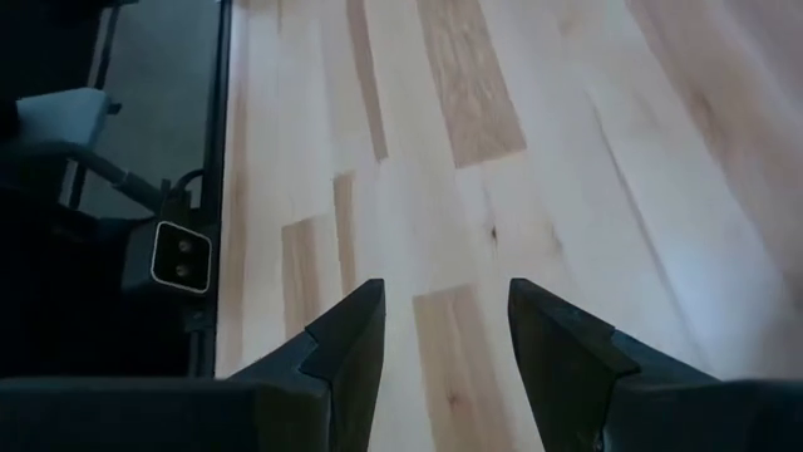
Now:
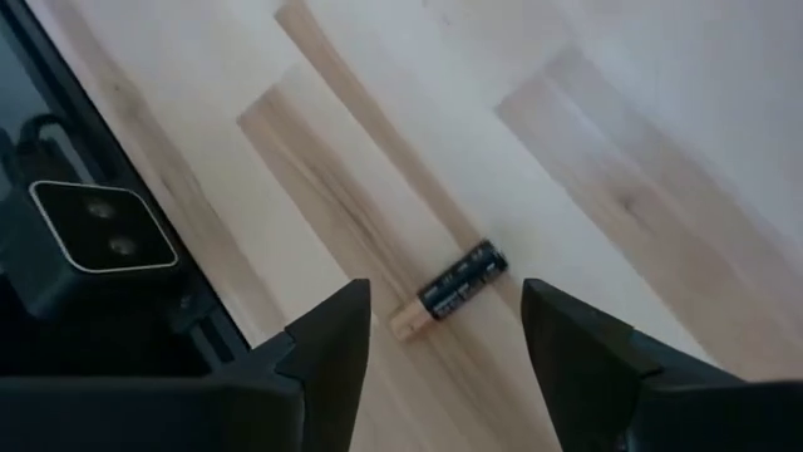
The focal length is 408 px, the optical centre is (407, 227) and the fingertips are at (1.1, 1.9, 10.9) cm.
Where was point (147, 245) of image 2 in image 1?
[194, 274]
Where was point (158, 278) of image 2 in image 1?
[190, 295]
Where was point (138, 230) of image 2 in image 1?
[195, 263]
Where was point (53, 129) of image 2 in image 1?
[196, 181]
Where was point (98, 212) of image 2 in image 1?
[182, 246]
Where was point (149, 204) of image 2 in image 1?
[214, 249]
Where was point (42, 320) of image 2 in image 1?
[124, 296]
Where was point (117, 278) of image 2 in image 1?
[166, 289]
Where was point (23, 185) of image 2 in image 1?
[158, 220]
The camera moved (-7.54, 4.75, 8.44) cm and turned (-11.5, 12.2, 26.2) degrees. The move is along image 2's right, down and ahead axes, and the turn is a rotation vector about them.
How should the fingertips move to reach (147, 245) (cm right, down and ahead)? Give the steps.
In image 1: (194, 274)
Lens distortion: small
Corrected for the turn = (194, 274) rotated by (11.5, -12.2, -26.2) degrees = (110, 315)
Parallax in y = 315 - 245 = 70 px
Pixels from centre = 315 - 227 = 88 px
Depth = (focal length · move down - pixels from centre · move ahead) / parallax = (408 · 4.75 - 88 · 8.44) / 70 = (1938 - 742.72) / 70 = 1195.28 / 70 = 17.1 cm
Right of the camera = (x - centre x) · depth / focal length = (147 - 407) · 17.1 / 408 = -10.9 cm
Down from the camera = (y - centre y) · depth / focal length = (245 - 227) · 17.1 / 408 = 0.8 cm
Offset = (right, down, depth) - fingertips = (-10.9, 0.8, 17.1) - (1.1, 1.9, 10.9) = (-12.0, -1.1, 6.2) cm
Between the fingers? no
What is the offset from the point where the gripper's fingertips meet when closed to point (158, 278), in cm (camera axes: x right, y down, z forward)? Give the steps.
In image 1: (190, 295)
Lens distortion: small
Corrected for the turn = (190, 295) rotated by (11.5, -12.2, -26.2) degrees = (119, 337)
Parallax in y = 337 - 278 = 59 px
Pixels from centre = 337 - 227 = 110 px
Depth = (focal length · move down - pixels from centre · move ahead) / parallax = (408 · 4.75 - 110 · 8.44) / 59 = (1938 - 928.4) / 59 = 1009.6 / 59 = 17.1 cm
Right of the camera = (x - centre x) · depth / focal length = (158 - 407) · 17.1 / 408 = -10.4 cm
Down from the camera = (y - centre y) · depth / focal length = (278 - 227) · 17.1 / 408 = 2.1 cm
Offset = (right, down, depth) - fingertips = (-10.4, 2.1, 17.1) - (1.1, 1.9, 10.9) = (-11.5, 0.2, 6.2) cm
Between the fingers? no
